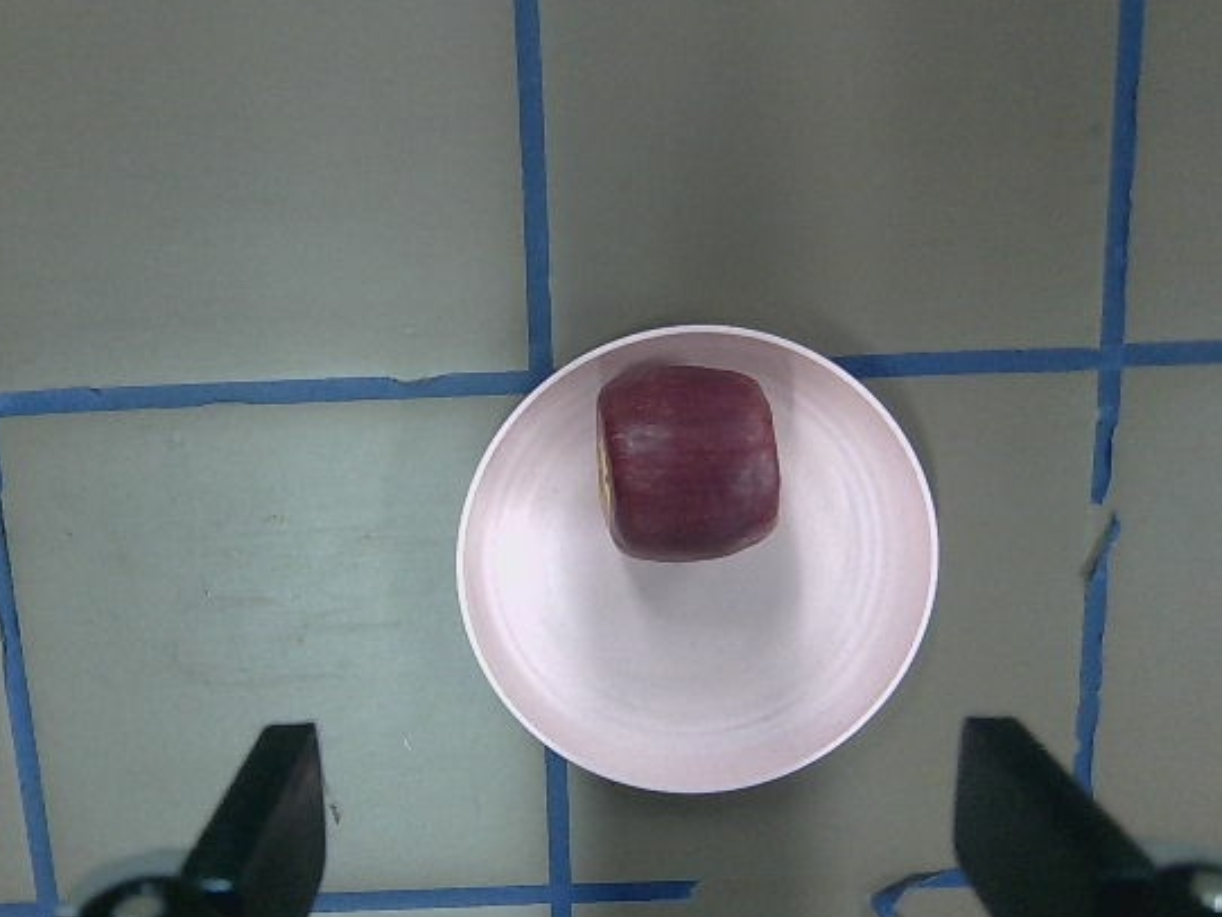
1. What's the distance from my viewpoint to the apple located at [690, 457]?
15.0 in.
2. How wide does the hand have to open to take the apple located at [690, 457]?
2.6 in.
